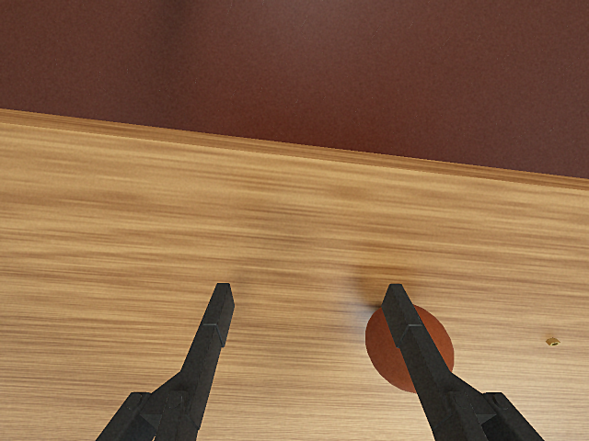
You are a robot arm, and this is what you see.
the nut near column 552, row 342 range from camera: 259 mm.
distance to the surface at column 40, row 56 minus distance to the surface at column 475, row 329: 468 mm.
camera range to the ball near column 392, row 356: 171 mm.
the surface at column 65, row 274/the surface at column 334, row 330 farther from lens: The surface at column 334, row 330.
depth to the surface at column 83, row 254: 180 mm.
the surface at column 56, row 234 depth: 167 mm.
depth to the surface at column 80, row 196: 148 mm.
